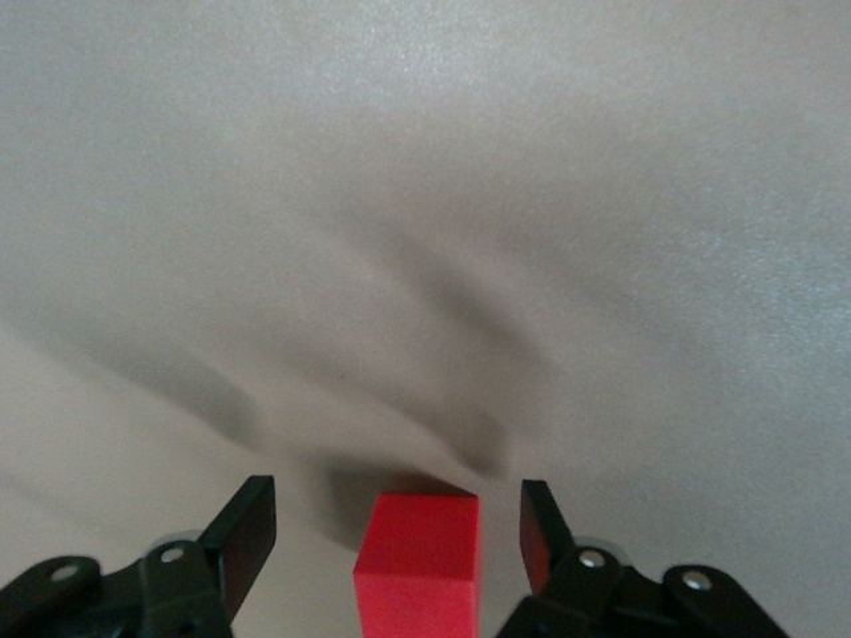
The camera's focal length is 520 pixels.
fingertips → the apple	not visible
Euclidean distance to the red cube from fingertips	3 cm
